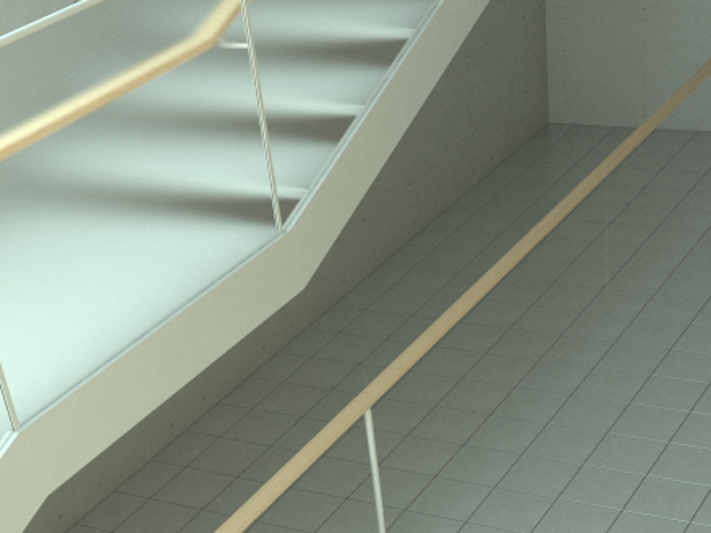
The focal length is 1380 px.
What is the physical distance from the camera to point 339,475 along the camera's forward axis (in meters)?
6.90

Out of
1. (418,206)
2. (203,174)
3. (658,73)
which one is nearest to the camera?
(203,174)

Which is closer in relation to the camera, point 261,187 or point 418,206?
point 261,187

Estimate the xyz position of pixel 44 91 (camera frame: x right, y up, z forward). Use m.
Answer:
(-0.88, 0.47, 4.21)

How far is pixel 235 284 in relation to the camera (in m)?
5.08

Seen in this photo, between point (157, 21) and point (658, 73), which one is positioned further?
point (658, 73)

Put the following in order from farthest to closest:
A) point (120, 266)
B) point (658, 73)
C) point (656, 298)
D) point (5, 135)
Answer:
point (658, 73)
point (656, 298)
point (120, 266)
point (5, 135)

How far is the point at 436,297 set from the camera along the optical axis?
8.73 m

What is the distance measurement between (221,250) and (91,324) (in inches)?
28.5

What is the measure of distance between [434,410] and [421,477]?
672 millimetres

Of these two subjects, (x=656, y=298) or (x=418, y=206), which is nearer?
(x=656, y=298)

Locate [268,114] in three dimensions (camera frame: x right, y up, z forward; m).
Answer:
(-0.31, 0.51, 5.22)

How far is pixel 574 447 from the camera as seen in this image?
22.6 ft

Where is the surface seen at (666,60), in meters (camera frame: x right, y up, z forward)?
(2.27, 1.42, 10.84)

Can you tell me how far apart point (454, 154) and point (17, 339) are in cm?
624

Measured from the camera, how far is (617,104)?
1114cm

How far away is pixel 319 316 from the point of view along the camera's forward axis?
867 centimetres

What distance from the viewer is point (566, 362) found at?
7.74 metres

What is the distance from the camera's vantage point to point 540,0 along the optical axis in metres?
11.1

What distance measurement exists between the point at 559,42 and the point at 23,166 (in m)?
7.60

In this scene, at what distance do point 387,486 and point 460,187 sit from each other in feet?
12.7

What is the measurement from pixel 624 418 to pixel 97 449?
3.44 meters

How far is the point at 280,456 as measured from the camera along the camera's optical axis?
23.5ft
